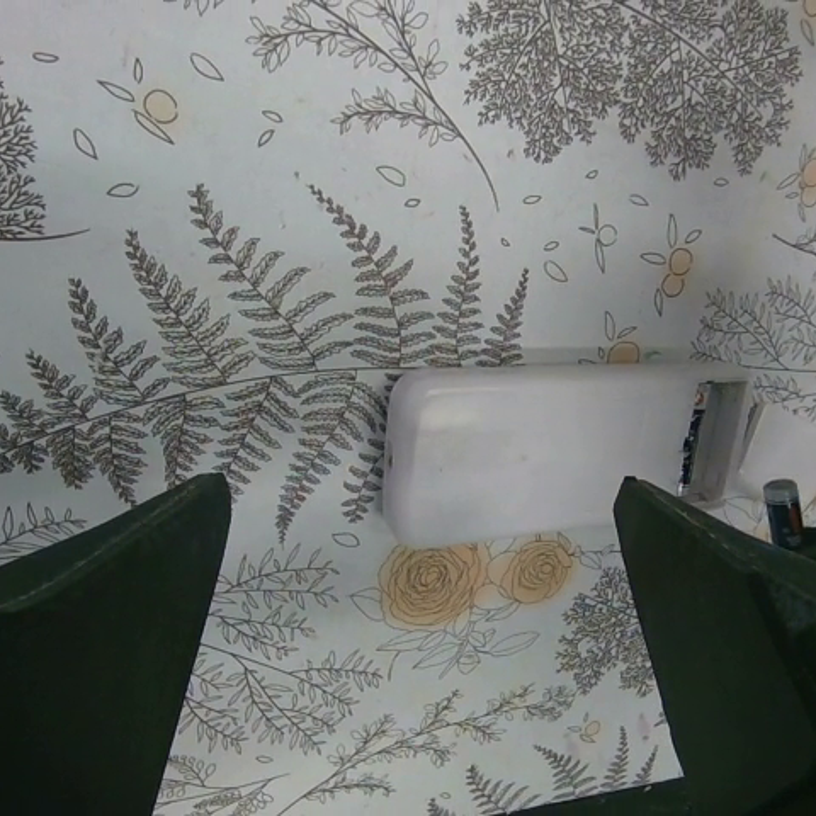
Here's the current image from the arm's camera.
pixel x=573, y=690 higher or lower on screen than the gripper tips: lower
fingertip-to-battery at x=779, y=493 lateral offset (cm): right: 11.3
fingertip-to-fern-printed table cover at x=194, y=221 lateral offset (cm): left: 5.7
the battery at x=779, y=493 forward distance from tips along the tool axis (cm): 3.5
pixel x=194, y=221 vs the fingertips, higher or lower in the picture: higher
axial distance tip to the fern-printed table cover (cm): 6.1
